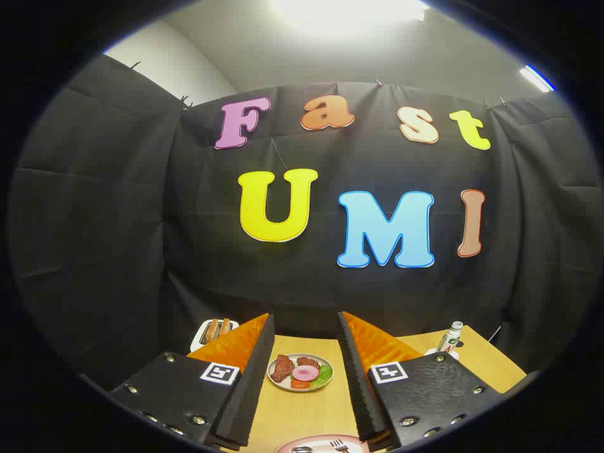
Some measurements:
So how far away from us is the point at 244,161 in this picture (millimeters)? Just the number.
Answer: 808
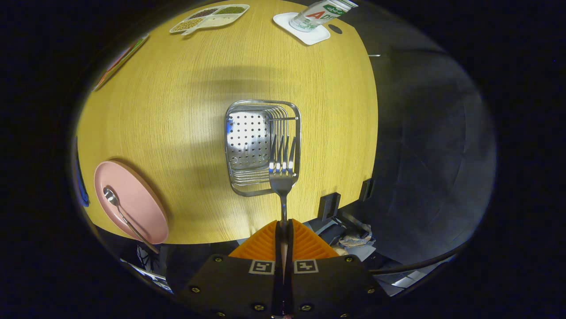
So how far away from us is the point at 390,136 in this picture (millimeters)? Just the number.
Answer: 645
